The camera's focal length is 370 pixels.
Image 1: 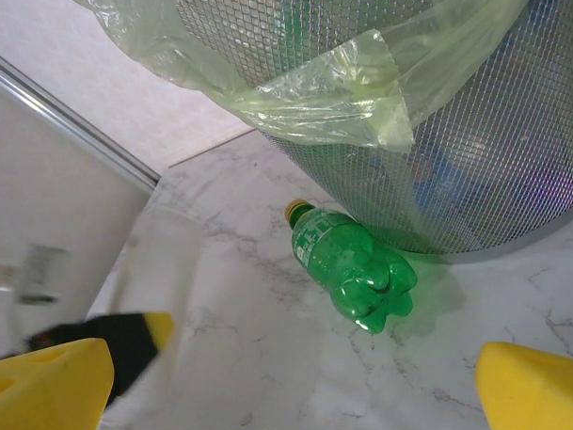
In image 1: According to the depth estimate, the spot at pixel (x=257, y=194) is 20.4 inches from the camera.
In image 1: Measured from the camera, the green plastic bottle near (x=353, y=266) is 10.4 inches away.
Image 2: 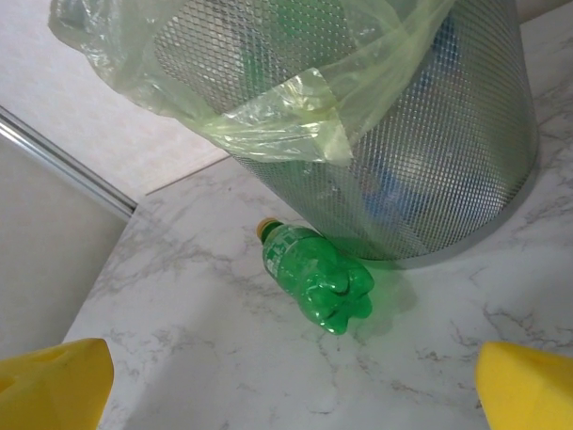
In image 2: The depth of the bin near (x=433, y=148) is 8.4 inches.
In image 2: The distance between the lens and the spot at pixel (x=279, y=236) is 13.5 inches.
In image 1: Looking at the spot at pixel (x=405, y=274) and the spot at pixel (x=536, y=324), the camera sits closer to the spot at pixel (x=536, y=324).
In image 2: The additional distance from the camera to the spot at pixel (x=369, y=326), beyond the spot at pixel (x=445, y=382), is 2.4 inches.
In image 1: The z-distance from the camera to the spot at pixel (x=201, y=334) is 16.7 inches.
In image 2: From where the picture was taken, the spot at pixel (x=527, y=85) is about 9.9 inches away.
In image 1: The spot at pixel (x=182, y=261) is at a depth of 21.5 inches.
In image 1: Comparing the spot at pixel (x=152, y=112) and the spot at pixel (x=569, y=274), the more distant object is the spot at pixel (x=152, y=112).
